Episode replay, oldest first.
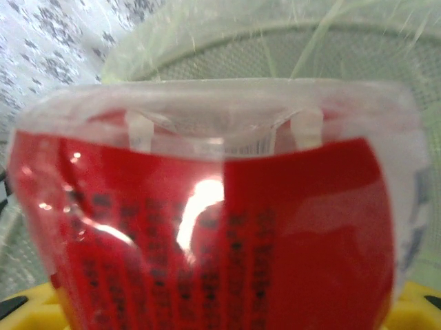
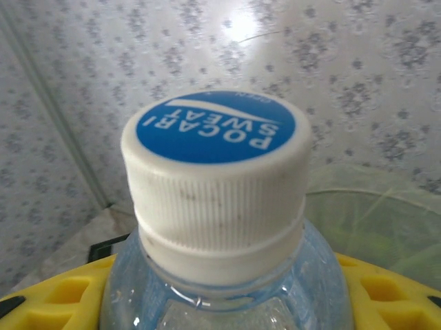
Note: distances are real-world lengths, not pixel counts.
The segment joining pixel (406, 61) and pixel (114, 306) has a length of 37.5 centimeters.
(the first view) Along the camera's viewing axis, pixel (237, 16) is 14.0 centimeters out.
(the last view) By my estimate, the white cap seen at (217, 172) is 5.1 centimeters from the camera.
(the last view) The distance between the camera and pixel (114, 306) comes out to 6.8 centimeters.
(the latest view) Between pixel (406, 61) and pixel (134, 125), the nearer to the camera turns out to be pixel (134, 125).
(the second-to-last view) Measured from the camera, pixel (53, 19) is 29.1 centimeters away.
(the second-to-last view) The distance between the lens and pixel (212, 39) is 14.3 centimeters.
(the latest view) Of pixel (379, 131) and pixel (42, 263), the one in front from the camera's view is pixel (379, 131).
